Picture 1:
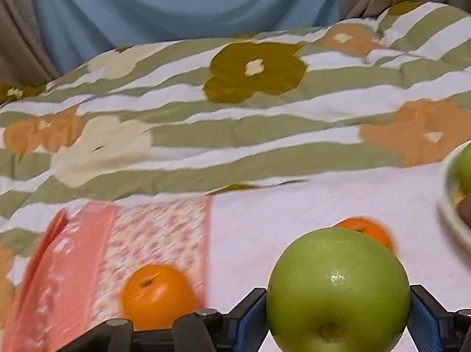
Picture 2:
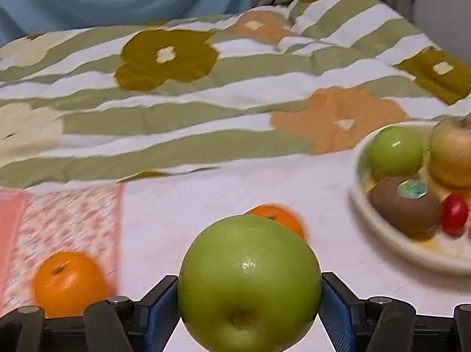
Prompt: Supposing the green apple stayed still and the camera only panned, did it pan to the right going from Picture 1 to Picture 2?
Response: yes

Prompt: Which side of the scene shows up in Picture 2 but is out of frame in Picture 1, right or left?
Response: right

